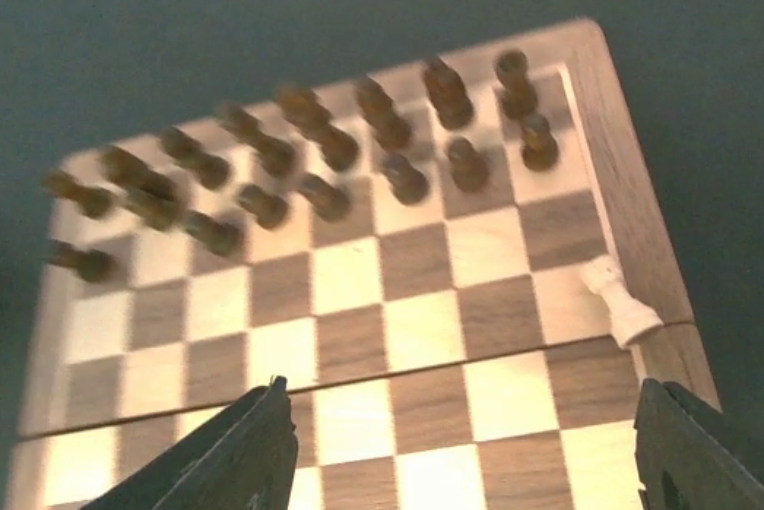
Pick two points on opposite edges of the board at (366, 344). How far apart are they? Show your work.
Actual size ≈ 28.7 cm
Opposite edges: (22, 431), (677, 267)
Size in pixels = √((677 - 22)² + (431 - 267)²) = 675 px
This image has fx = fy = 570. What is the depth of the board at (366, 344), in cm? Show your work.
Depth = focal length · actual size / size in pixels = 570 · 28.7 / 675 = 24.2 cm
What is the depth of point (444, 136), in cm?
25.6
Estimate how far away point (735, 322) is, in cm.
22.3
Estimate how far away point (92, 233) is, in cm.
28.4
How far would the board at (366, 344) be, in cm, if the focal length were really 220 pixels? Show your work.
Depth = focal length · actual size / size in pixels = 220 · 28.7 / 675 = 9.4 cm
